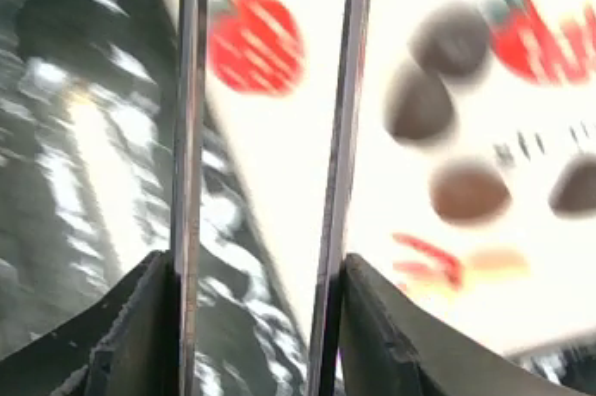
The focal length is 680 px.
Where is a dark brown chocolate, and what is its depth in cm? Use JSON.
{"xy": [452, 40], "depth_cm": 31.0}
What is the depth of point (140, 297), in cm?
11.4
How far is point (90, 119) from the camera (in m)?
0.339
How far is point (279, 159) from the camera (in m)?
0.331
